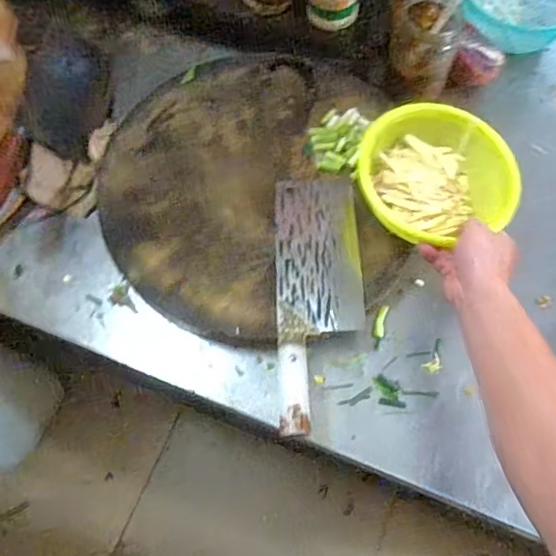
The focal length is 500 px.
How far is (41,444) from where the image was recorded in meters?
1.275

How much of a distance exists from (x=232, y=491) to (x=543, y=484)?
3.649ft

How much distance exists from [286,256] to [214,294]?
0.315 ft

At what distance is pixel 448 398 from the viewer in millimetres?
573

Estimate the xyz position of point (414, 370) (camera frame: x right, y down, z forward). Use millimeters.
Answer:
(166, 112, 588)

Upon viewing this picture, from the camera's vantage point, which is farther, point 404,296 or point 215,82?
point 215,82

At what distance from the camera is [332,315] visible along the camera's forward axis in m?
0.570

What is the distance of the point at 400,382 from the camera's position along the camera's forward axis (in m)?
0.582

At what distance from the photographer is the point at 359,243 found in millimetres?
606

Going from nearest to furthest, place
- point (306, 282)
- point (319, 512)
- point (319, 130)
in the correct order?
point (306, 282) < point (319, 130) < point (319, 512)

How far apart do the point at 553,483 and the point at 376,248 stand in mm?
329

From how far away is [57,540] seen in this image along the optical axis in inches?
49.17

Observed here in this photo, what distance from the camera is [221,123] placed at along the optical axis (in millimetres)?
695

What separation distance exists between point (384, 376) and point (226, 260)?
0.769 ft

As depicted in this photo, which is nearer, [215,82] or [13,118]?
[13,118]

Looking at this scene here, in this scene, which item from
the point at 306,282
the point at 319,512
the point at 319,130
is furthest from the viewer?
the point at 319,512

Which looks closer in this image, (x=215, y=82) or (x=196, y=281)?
(x=196, y=281)

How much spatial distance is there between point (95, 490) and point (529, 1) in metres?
1.386

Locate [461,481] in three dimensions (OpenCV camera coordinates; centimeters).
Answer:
(20.6, 22.8, 53.7)

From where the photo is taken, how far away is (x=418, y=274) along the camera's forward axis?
0.624 metres

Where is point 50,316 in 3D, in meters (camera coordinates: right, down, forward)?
(-0.270, 0.049, 0.626)

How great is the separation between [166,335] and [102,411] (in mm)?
814

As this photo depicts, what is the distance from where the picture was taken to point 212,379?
0.597 m
